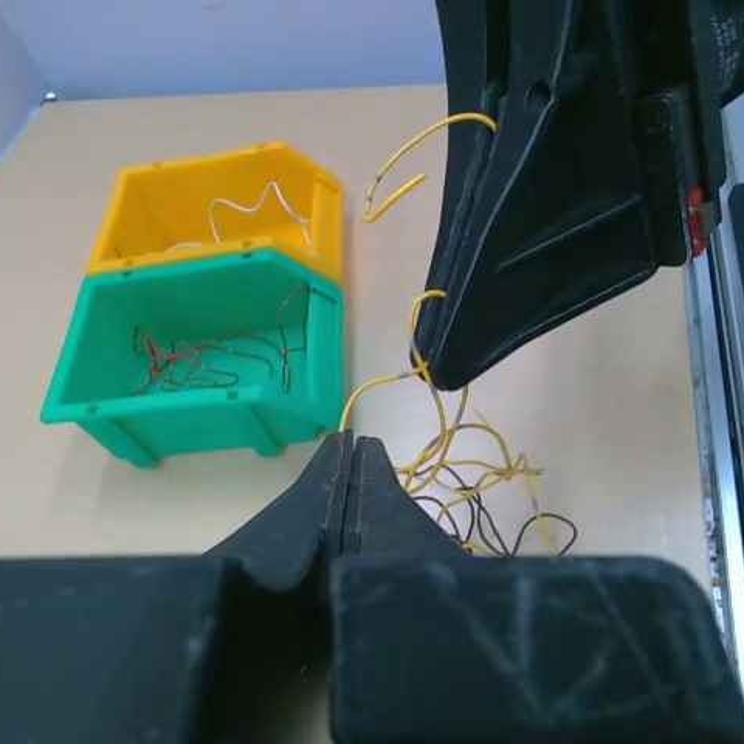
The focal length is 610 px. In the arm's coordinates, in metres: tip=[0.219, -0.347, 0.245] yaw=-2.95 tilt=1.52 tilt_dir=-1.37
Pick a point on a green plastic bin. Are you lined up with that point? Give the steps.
Green plastic bin: pixel (267, 406)
Spot straight below the gripper: (445, 651)
Gap right in the picture ≈ -0.092 m
Gap up in the picture ≈ 0.127 m
Picture right, in the arm's axes = (cos(yaw), sin(yaw)) = (cos(-2.95), sin(-2.95)) = (-0.982, -0.190)
Picture up, in the arm's axes = (-sin(yaw), cos(yaw)) = (0.190, -0.982)
Move = gap right × picture right + gap up × picture up = -0.092 × (-0.982, -0.190) + 0.127 × (0.190, -0.982) = (0.114, -0.107) m
New position = tip + move = (0.219, -0.347) + (0.114, -0.107) = (0.333, -0.454) m
Length of the move = √(0.114² + (-0.107)²) = 0.156 m
Lined up (within 0.02 m)? 0.156 ≥ 0.02, so no
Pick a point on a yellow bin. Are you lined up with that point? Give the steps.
Yellow bin: pixel (253, 197)
Spot straight below the gripper: (445, 651)
Gap right in the picture ≈ -0.131 m
Gap up in the picture ≈ 0.348 m
Picture right, in the arm's axes = (cos(yaw), sin(yaw)) = (cos(-2.95), sin(-2.95)) = (-0.982, -0.190)
Picture up, in the arm's axes = (-sin(yaw), cos(yaw)) = (0.190, -0.982)
Move = gap right × picture right + gap up × picture up = -0.131 × (-0.982, -0.190) + 0.348 × (0.190, -0.982) = (0.195, -0.317) m
New position = tip + move = (0.219, -0.347) + (0.195, -0.317) = (0.414, -0.664) m
Length of the move = √(0.195² + (-0.317)²) = 0.372 m
Lined up (within 0.02 m)? 0.372 ≥ 0.02, so no
